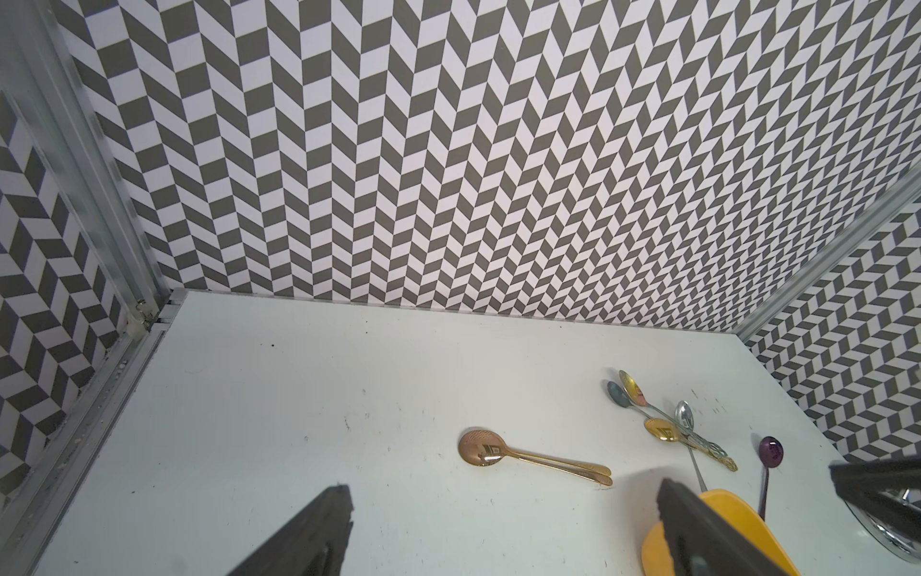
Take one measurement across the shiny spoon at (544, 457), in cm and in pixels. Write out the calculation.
True size ≈ 20.8 cm
Edge pixels: (458, 444), (607, 467)
Apparent size = √((607 - 458)² + (467 - 444)²) = 151 px
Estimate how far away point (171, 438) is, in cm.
31.7
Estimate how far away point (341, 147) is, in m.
0.360
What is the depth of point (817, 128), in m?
0.481
